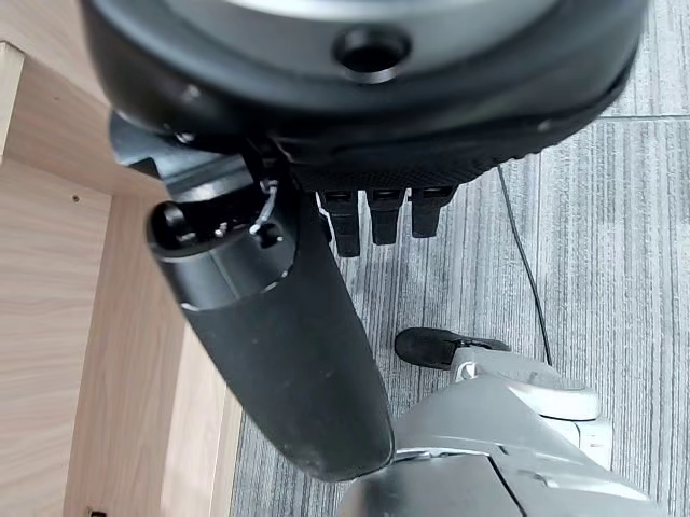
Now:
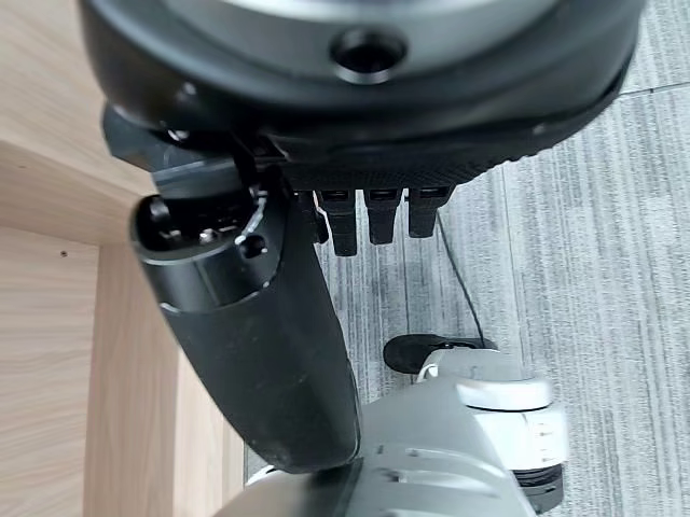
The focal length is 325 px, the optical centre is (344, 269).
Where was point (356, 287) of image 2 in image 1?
[374, 273]
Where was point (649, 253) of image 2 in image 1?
[673, 278]
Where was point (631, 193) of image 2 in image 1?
[663, 216]
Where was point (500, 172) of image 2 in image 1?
[537, 177]
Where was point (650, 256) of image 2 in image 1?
[673, 281]
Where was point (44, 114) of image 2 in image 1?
hidden
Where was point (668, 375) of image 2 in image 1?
[672, 398]
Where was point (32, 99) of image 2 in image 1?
hidden
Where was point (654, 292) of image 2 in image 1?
[673, 317]
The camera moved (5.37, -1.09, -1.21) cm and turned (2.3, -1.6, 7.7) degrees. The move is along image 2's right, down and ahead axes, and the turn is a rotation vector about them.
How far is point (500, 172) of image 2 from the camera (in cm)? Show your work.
In image 1: (537, 177)
Lens distortion: small
Corrected for the turn = (537, 177) rotated by (-2.3, 1.6, -7.7) degrees = (534, 164)
Parallax in x = 534 - 500 = 34 px
Pixels from centre = 534 - 344 = 190 px
Depth = (focal length · move right - pixels from centre · move ahead) / parallax = (325 · 5.37 - 190 · (-1.21)) / 34 = (1745.25 - (-229.9)) / 34 = 1975.15 / 34 = 58.1 cm
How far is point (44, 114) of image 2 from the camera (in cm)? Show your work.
In image 1: hidden, so can't triangulate
Depth by eye ≈ 27.4 cm
